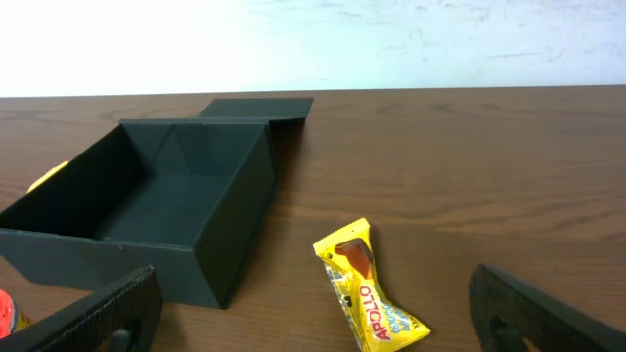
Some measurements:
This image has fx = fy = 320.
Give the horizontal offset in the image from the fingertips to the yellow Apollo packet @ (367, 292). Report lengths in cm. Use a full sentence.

The TCP must translate sideways to align with the yellow Apollo packet @ (367, 292), by 4.1 cm right.

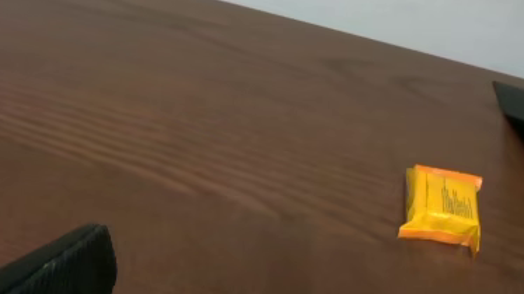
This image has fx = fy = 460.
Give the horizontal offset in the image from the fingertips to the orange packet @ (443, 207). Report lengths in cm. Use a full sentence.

The TCP must translate sideways to align with the orange packet @ (443, 207), by 9.0 cm right.

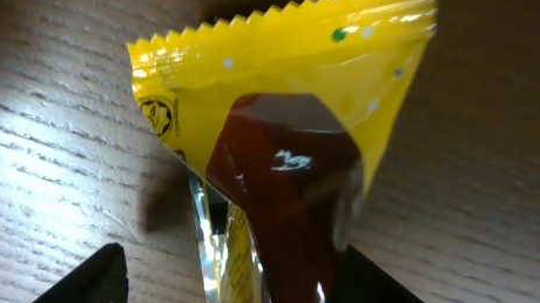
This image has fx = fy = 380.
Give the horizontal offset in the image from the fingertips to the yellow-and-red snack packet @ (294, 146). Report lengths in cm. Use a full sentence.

The TCP must translate sideways to align with the yellow-and-red snack packet @ (294, 146), by 1.7 cm right.

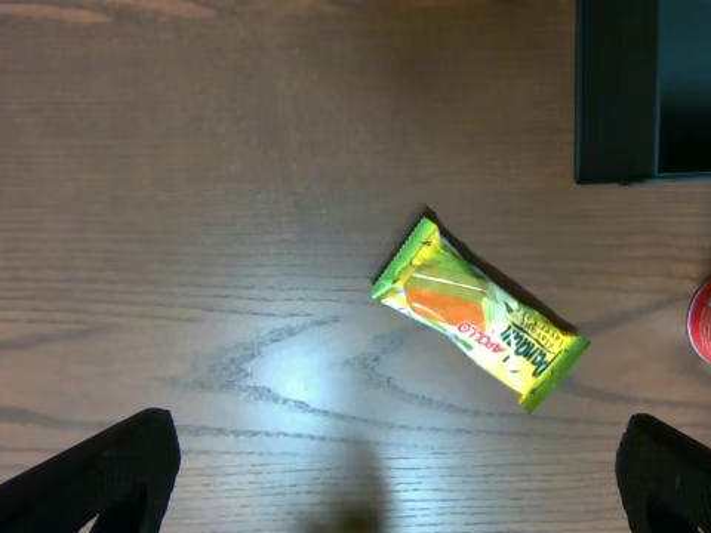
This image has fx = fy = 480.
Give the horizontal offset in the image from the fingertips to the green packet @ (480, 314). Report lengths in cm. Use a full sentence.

The TCP must translate sideways to align with the green packet @ (480, 314), by 5.1 cm right.

